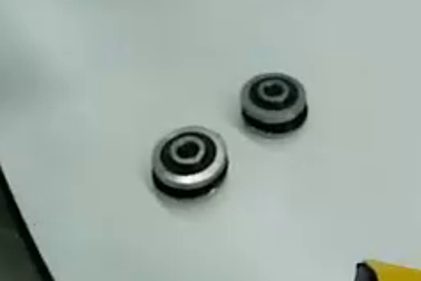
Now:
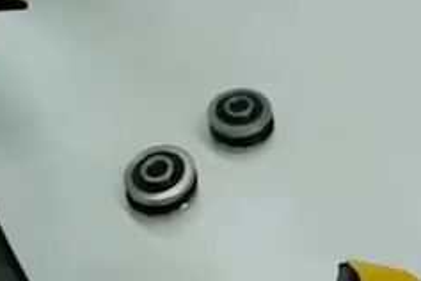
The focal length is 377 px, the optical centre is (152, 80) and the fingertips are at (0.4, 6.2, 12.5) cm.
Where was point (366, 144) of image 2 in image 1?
[396, 138]
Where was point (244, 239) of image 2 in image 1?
[272, 228]
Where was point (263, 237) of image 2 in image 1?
[292, 227]
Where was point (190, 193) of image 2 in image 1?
[220, 178]
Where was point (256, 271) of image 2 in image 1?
[282, 261]
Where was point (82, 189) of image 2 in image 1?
[106, 165]
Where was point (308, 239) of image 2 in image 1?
[335, 231]
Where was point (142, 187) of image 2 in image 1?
[171, 168]
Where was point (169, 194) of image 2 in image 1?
[199, 178]
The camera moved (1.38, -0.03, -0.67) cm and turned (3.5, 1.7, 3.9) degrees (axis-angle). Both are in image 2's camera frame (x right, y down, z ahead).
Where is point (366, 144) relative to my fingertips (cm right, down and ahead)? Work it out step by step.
Same point in image 1: (396, 138)
Lens distortion: too large to triangulate
Estimated depth ≈ 20.9 cm
Right of the camera ≈ 13.6 cm
Down from the camera ≈ 4.1 cm
Offset = (right, down, depth) − fingertips = (13.6, 4.1, 20.9) − (0.4, 6.2, 12.5) = (13.2, -2.1, 8.4) cm
Between the fingers? no
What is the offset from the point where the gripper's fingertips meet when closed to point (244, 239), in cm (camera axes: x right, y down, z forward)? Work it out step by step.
Same point in image 1: (272, 228)
Lens distortion: too large to triangulate
Estimated depth ≈ 18.5 cm
Right of the camera ≈ 4.9 cm
Down from the camera ≈ 8.5 cm
Offset = (right, down, depth) − fingertips = (4.9, 8.5, 18.5) − (0.4, 6.2, 12.5) = (4.5, 2.3, 6.0) cm
Between the fingers? no
